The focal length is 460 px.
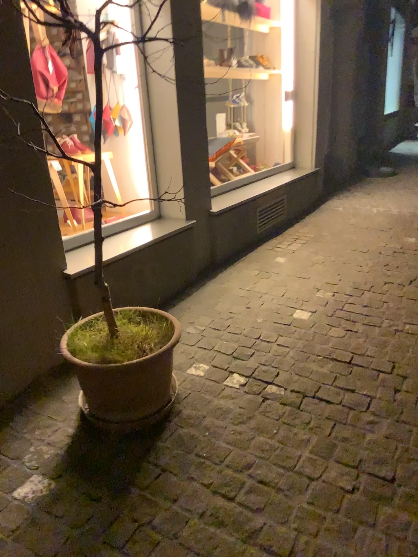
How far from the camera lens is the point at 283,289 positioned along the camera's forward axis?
3070 millimetres

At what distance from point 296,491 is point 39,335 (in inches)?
53.5

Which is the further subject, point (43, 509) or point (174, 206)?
point (174, 206)

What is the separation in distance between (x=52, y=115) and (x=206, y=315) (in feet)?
5.33

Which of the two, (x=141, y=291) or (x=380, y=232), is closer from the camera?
(x=141, y=291)

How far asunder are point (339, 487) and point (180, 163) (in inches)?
86.3

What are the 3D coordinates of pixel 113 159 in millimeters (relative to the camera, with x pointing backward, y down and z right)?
(-3334, -821, -685)

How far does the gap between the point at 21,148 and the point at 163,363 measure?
1006 mm

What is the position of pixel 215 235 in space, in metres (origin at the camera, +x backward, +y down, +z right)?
(-3.49, -0.28, 0.06)

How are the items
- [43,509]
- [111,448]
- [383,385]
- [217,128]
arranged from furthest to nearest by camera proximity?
[217,128] → [383,385] → [111,448] → [43,509]

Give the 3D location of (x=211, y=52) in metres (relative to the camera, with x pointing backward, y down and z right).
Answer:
(-4.26, -2.03, 0.03)

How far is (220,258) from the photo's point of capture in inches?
141

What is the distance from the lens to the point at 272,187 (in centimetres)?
433

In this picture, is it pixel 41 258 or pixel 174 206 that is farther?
pixel 174 206

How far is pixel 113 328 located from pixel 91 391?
268 millimetres

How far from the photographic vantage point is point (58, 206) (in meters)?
2.89

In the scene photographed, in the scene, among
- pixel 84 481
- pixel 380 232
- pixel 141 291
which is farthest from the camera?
pixel 380 232

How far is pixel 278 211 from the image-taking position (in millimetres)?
4383

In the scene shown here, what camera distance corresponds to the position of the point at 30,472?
1699 millimetres

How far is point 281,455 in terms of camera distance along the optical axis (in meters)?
1.73

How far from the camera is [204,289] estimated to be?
3129 mm

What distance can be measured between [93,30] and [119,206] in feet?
6.82

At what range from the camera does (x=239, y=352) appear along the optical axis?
239 centimetres
